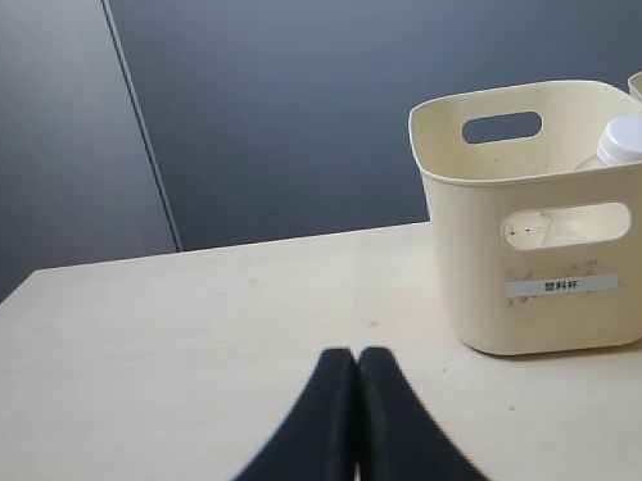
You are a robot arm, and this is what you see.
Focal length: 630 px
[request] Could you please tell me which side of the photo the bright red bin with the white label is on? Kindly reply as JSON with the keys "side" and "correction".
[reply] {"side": "right", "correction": "The bin with the white label is cream, not bright red."}
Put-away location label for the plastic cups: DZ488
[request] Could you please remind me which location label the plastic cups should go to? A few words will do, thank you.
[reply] Location DZ488.
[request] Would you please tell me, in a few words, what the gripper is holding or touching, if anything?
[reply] Nothing; it appears empty.
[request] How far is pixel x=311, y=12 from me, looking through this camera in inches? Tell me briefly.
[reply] Around 37.1 inches.
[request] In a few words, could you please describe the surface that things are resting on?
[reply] A pale, light-coloured tabletop.
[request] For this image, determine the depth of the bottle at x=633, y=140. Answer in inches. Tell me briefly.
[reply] Maybe 17.1 inches.
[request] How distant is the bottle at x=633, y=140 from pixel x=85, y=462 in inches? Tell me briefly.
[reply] I get 17.4 inches.
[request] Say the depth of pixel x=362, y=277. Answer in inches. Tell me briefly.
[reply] The camera is 24.6 inches from pixel x=362, y=277.
